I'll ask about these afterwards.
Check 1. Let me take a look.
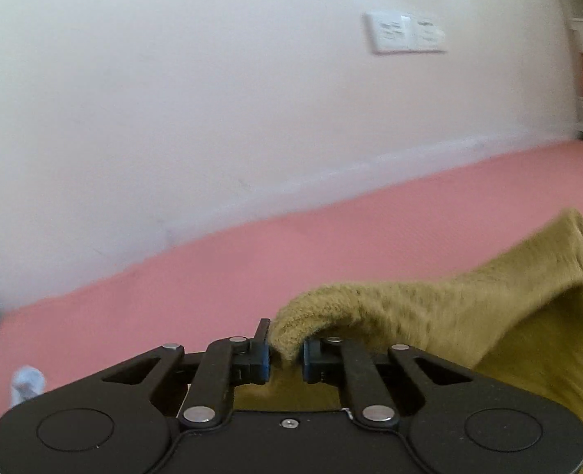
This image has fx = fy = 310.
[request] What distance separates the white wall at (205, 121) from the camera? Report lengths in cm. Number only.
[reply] 51.4
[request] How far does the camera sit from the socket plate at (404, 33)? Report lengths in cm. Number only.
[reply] 49.4
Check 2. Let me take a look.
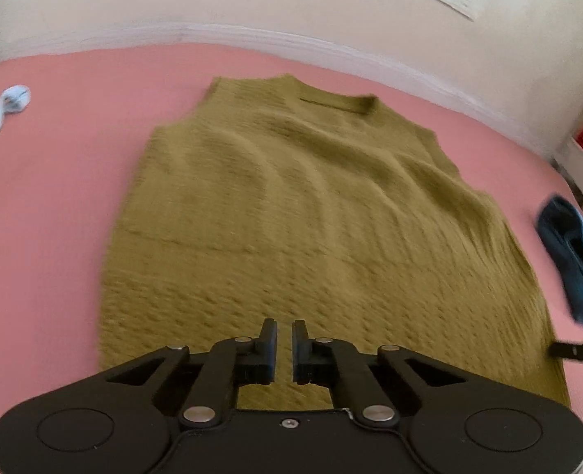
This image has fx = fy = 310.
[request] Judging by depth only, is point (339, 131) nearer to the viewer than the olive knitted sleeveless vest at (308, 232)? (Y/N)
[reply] N
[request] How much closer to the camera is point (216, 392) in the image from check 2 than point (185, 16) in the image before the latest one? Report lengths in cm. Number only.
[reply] 35.3
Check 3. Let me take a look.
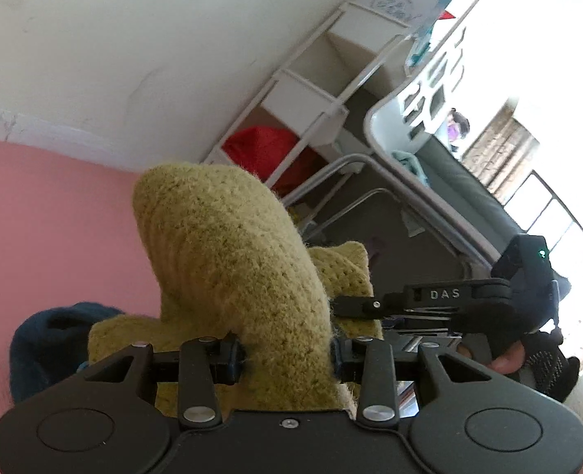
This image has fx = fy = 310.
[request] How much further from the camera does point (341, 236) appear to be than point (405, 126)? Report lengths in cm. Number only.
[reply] 22.3
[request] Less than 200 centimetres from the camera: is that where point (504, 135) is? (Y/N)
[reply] N
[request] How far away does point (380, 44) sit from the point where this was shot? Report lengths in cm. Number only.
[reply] 60.8
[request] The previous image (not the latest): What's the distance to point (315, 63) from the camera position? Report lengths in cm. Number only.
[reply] 63.5
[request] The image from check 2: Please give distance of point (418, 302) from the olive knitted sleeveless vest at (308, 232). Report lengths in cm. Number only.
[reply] 10.9
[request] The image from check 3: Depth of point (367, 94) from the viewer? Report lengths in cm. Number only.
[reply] 90.4
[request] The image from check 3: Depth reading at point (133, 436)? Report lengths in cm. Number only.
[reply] 4.8
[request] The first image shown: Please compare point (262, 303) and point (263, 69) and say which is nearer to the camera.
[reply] point (262, 303)
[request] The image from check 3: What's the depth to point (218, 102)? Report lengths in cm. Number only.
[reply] 67.8
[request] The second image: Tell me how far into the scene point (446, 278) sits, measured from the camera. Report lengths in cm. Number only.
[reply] 26.2
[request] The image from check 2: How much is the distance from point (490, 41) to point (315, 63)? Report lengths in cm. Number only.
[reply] 47.2
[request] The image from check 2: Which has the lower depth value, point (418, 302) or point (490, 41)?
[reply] point (418, 302)
